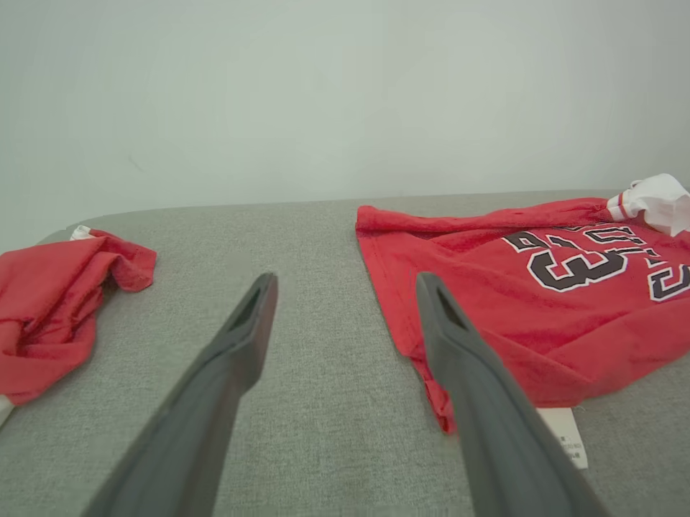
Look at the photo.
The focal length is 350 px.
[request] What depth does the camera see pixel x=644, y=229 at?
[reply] 35.2 centimeters.
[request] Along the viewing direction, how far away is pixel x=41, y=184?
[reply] 55.0 centimeters.
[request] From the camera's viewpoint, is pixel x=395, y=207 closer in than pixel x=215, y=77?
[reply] Yes.
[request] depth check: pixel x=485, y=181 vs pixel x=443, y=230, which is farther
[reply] Pixel x=485, y=181.
